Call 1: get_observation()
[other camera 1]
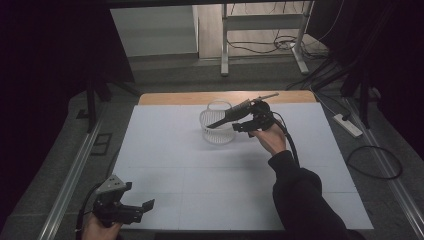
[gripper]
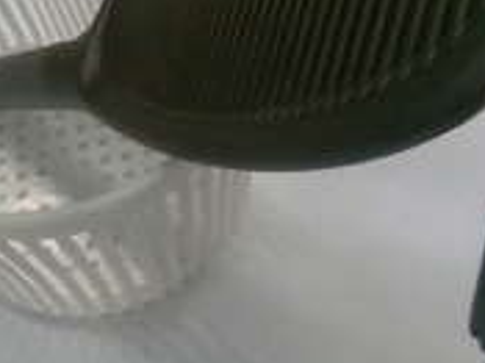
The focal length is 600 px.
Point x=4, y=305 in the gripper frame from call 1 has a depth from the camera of 199 millimeters.
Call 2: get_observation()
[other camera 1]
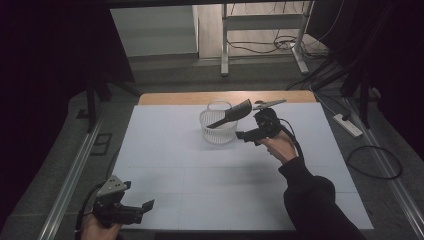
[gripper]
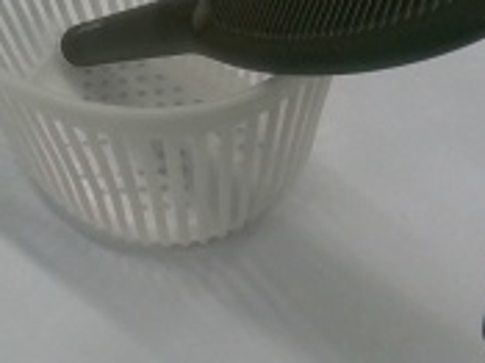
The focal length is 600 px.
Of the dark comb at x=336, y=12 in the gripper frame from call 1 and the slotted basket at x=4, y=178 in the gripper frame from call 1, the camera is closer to the dark comb.
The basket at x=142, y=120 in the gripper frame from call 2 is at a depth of 146 millimeters.
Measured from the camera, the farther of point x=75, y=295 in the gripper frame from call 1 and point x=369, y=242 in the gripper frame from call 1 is point x=369, y=242 in the gripper frame from call 1.
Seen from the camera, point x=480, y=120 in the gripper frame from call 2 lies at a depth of 258 millimeters.
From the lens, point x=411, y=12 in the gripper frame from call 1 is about 77 millimeters away.
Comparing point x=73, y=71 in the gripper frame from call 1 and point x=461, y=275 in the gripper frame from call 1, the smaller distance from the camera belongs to point x=73, y=71 in the gripper frame from call 1.
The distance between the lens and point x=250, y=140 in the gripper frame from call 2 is 170 millimeters.
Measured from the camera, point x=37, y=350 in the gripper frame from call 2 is 207 millimeters away.
